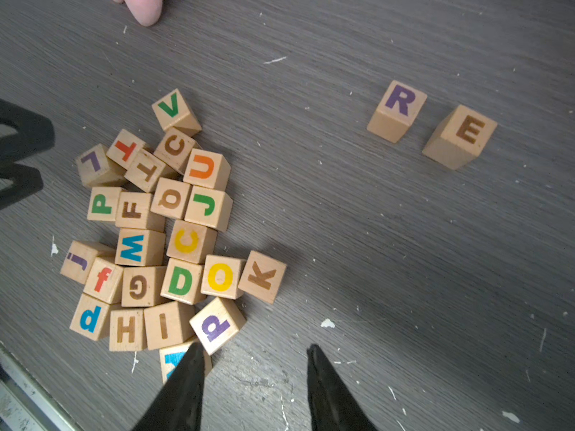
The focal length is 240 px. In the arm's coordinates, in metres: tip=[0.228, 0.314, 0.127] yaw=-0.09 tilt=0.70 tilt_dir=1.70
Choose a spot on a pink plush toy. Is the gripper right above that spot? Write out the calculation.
Pink plush toy: at (150, 17)
Going straight down, the gripper lands at: (292, 311)
Gap right in the picture ≈ -0.144 m
Gap up in the picture ≈ 0.279 m
Picture right, in the arm's axes = (cos(yaw), sin(yaw)) = (cos(-0.09), sin(-0.09)) = (0.996, -0.090)
Picture up, in the arm's axes = (-sin(yaw), cos(yaw)) = (0.090, 0.996)
Move = gap right × picture right + gap up × picture up = -0.144 × (0.996, -0.090) + 0.279 × (0.090, 0.996) = (-0.118, 0.291) m
New position = tip + move = (0.228, 0.314) + (-0.118, 0.291) = (0.110, 0.605) m
Distance to move = √((-0.118)² + 0.291²) = 0.314 m
Lined up (within 0.02 m)? 0.314 ≥ 0.02, so no
